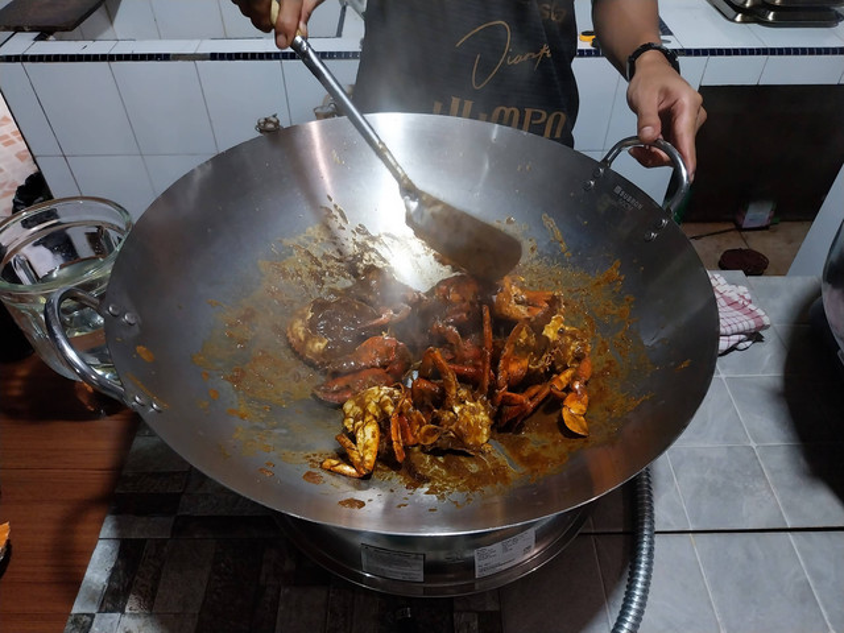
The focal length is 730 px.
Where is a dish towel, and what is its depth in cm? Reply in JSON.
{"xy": [736, 315], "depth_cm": 83.5}
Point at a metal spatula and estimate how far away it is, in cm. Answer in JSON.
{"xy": [425, 206], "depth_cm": 82.2}
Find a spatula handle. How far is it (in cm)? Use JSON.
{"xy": [350, 110], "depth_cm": 77.2}
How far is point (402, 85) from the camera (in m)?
1.024
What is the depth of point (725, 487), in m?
0.722
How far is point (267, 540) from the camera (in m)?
0.671
